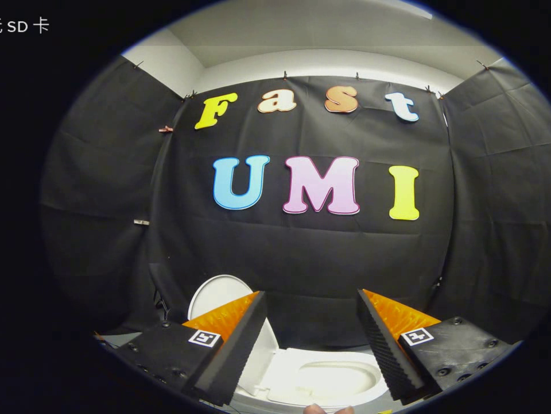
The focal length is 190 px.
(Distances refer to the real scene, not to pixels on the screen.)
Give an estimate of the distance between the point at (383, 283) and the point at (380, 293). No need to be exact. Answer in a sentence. From the point at (383, 283) to the point at (380, 293) it is 59 millimeters.
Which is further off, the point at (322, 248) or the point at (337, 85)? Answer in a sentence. Looking at the point at (322, 248) and the point at (337, 85), the one further back is the point at (337, 85).
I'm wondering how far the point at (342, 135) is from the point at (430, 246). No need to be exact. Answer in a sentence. Between the point at (430, 246) and the point at (342, 135), the distance is 782 millimeters.
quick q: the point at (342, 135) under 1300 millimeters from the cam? Yes.
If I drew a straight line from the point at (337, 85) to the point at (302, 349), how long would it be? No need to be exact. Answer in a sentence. Between the point at (337, 85) and the point at (302, 349), the distance is 1827 millimeters.
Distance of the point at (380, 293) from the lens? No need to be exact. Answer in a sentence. Relative to the camera, the point at (380, 293) sits at a depth of 686 millimeters.
